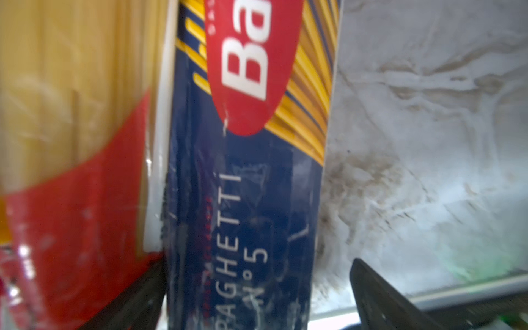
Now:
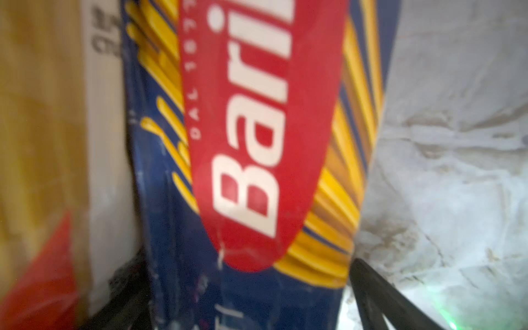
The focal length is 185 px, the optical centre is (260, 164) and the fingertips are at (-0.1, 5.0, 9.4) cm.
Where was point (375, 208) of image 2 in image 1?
[363, 145]
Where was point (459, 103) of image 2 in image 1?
[419, 52]
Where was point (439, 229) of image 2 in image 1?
[420, 164]
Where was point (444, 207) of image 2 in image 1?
[421, 143]
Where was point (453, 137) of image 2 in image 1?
[419, 81]
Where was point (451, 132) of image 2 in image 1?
[417, 76]
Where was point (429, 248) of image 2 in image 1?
[414, 183]
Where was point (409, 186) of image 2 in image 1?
[390, 124]
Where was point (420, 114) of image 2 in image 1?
[390, 61]
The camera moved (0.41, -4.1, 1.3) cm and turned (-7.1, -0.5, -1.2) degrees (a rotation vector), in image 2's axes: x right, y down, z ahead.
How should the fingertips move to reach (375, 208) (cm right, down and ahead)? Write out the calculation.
Match in image 1: (363, 145)
Lens distortion: small
Without the rotation = (363, 145) rotated by (7.1, 0.5, 1.2) degrees = (368, 124)
Disparity in y = 124 - 208 = -84 px
Pixels from centre = 124 - 164 = -40 px
Depth = (focal length * move down - pixels from centre * move ahead) / disparity = (185 * (-4.1) - (-40) * 1.3) / (-84) = (-758.5 - (-52)) / (-84) = -706.5 / (-84) = 8.4 cm
Right of the camera = (x - centre x) * depth / focal length = (375 - 260) * 8.4 / 185 = 5.2 cm
Down from the camera = (y - centre y) * depth / focal length = (208 - 164) * 8.4 / 185 = 2.0 cm
From the fingertips = (right, down, depth) - fingertips = (5.2, 2.0, 8.4) - (-0.1, 5.0, 9.4) = (5.3, -3.0, -1.0) cm
Is that point where the fingertips would close? no
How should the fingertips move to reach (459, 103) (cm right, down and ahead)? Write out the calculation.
Match in image 1: (419, 52)
Lens distortion: small
Without the rotation = (419, 52) rotated by (7.1, 0.5, 1.2) degrees = (439, 21)
Disparity in y = 21 - 103 = -82 px
Pixels from centre = 21 - 164 = -143 px
Depth = (focal length * move down - pixels from centre * move ahead) / disparity = (185 * (-4.1) - (-143) * 1.3) / (-82) = (-758.5 - (-185.9)) / (-82) = -572.6 / (-82) = 7.0 cm
Right of the camera = (x - centre x) * depth / focal length = (459 - 260) * 7.0 / 185 = 7.5 cm
Down from the camera = (y - centre y) * depth / focal length = (103 - 164) * 7.0 / 185 = -2.3 cm
From the fingertips = (right, down, depth) - fingertips = (7.5, -2.3, 7.0) - (-0.1, 5.0, 9.4) = (7.6, -7.3, -2.4) cm
Is that point where the fingertips would close? no
